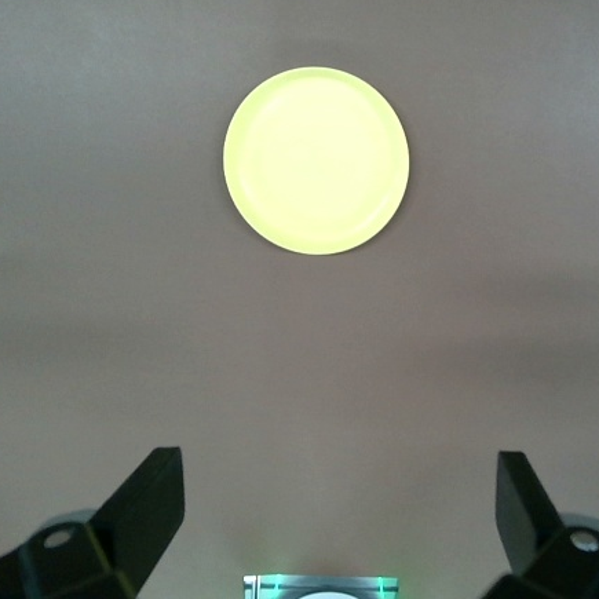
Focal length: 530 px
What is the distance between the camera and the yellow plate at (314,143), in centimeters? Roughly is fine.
54 cm
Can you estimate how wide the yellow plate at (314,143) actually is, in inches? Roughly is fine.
7 in
